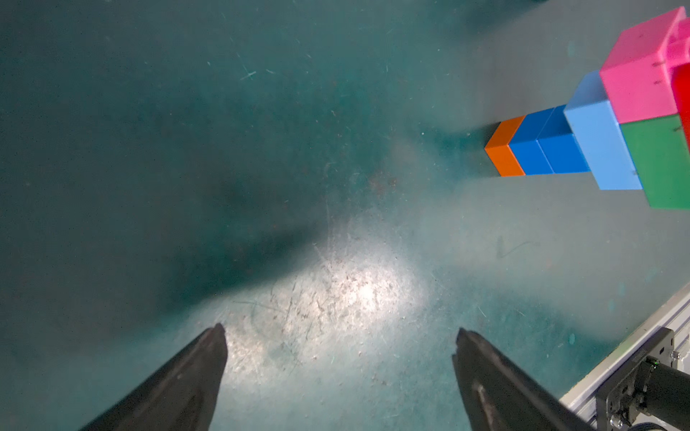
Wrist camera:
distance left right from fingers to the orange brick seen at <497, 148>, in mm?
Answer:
right 117 mm
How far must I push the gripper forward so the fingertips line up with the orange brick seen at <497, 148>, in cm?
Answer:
11.9 cm
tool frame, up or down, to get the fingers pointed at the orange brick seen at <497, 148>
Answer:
up
